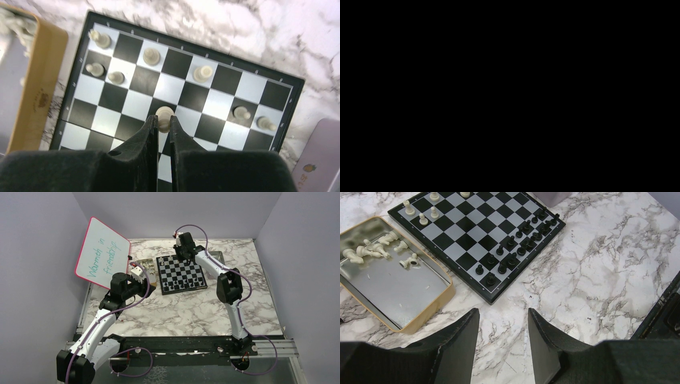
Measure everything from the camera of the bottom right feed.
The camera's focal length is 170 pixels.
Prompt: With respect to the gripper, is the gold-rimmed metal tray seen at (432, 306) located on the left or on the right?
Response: left

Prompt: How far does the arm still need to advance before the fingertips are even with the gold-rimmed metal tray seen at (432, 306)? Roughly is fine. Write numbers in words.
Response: three inches

